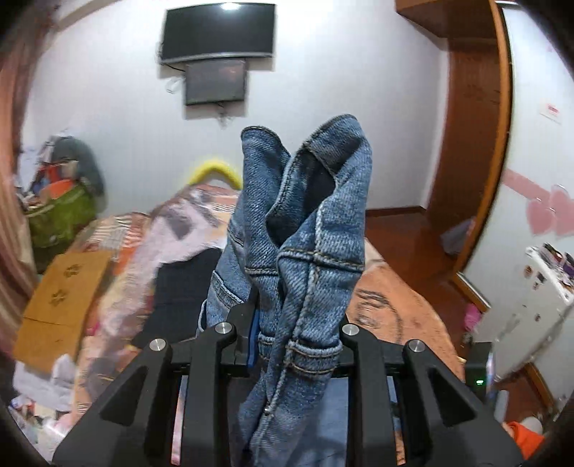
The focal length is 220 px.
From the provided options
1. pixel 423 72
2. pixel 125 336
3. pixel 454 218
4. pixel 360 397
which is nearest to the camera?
pixel 360 397

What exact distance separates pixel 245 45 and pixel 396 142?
57.85 inches

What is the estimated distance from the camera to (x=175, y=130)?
1199 millimetres

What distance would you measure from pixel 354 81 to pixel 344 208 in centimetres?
173.6

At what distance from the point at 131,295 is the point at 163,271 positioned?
0.410ft

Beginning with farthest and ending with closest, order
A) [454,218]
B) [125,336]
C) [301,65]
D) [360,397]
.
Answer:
[454,218], [301,65], [125,336], [360,397]

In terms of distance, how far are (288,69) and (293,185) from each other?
1522 mm

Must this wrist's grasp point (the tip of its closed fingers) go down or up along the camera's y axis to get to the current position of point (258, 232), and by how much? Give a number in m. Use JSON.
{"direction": "up", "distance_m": 0.034}

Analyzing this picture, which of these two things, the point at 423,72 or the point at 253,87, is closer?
the point at 253,87

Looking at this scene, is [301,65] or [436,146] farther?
[436,146]

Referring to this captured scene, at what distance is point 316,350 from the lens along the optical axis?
6.3 cm

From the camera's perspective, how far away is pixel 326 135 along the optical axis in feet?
0.256

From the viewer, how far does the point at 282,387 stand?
66 mm

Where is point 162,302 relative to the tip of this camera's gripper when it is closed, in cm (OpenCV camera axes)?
(-27.5, 12.2, 27.7)

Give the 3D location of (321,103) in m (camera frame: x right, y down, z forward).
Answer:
(0.243, -0.910, 1.364)

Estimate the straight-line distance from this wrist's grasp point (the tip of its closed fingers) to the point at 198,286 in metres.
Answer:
0.370

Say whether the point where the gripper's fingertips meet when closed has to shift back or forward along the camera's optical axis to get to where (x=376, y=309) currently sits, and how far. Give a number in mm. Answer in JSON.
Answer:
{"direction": "forward", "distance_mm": 290}

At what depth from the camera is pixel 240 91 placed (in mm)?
1130

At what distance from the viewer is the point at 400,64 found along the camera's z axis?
127.4 cm

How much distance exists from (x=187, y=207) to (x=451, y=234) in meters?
1.890

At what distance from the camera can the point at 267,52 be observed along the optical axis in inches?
40.61

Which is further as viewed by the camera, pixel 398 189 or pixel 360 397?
pixel 398 189

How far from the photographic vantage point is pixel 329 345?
64 millimetres

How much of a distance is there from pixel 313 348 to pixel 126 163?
1670 millimetres

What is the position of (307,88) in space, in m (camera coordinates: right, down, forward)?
(0.139, -0.984, 1.284)

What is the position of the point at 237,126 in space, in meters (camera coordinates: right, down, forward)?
(-0.332, -0.692, 1.310)

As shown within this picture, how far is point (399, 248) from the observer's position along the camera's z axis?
1.609 meters
